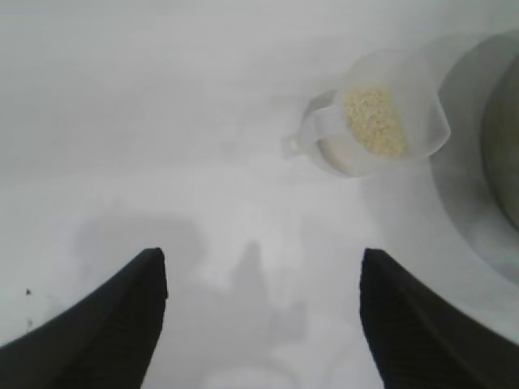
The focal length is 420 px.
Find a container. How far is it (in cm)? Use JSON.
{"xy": [397, 70], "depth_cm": 27.2}
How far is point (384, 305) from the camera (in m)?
0.103
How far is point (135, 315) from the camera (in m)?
0.097
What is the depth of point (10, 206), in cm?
28.5
